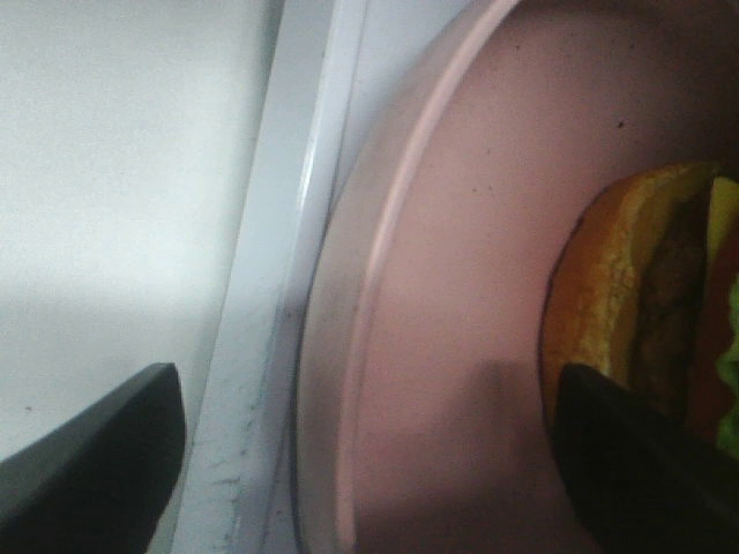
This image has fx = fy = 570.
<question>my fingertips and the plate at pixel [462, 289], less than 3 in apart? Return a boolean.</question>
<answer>true</answer>
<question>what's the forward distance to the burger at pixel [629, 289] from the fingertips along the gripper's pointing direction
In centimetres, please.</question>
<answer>3.5 cm</answer>
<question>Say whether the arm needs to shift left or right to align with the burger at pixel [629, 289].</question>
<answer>right</answer>
